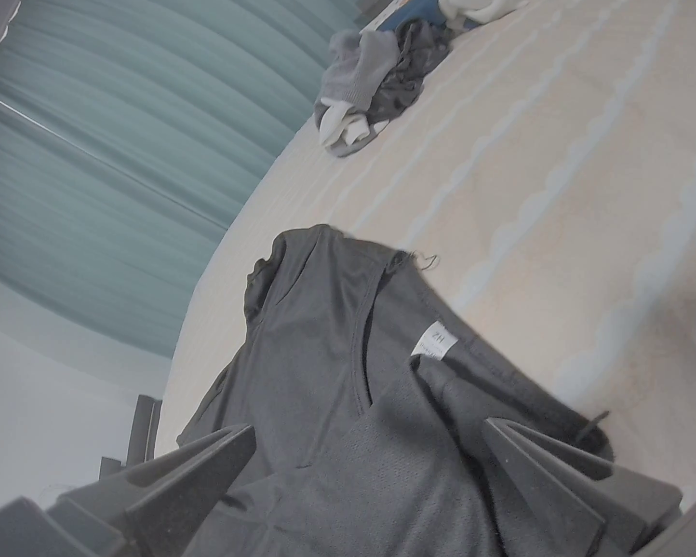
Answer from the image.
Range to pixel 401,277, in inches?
The camera is 7.1 inches from pixel 401,277.
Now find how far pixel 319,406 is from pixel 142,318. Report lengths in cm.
The distance is about 260.1 centimetres.
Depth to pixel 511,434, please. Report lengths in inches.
It's 2.5 inches away.
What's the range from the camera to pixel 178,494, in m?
It's about 0.044 metres away.
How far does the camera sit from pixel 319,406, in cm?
It's 18.0 centimetres away.
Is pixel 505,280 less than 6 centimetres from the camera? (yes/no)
No.
